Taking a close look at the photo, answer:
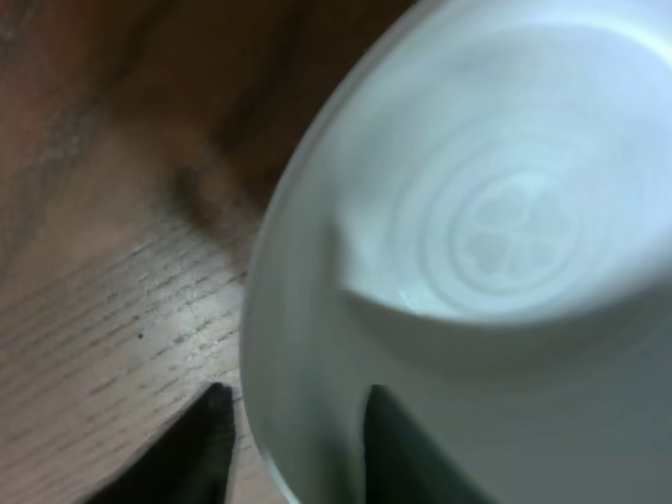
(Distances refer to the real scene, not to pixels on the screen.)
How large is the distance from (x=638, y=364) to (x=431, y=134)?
75mm

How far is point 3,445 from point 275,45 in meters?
0.127

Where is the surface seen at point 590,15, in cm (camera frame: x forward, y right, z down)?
(8.8, 4.5, -4.2)

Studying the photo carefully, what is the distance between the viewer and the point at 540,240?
10.8 cm

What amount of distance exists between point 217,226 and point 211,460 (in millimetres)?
50

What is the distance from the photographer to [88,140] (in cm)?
9.4

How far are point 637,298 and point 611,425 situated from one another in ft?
0.098

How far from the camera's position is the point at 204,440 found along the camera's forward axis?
0.071m

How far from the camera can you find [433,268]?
107mm

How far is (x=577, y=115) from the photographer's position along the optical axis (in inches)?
3.78

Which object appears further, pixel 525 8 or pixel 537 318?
pixel 537 318

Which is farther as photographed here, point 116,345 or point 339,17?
point 116,345

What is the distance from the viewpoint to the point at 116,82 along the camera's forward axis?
90 millimetres

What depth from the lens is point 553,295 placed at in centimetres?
11.5

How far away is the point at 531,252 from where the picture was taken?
4.28 inches

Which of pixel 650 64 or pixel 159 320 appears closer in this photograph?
pixel 650 64

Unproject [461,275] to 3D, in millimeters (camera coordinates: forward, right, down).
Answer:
(109, 27, 5)

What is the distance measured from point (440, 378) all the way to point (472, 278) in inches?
1.01

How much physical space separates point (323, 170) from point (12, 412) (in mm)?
106

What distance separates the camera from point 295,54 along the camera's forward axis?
92mm

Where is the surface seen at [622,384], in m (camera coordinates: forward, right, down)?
(0.118, 0.066, 0.031)
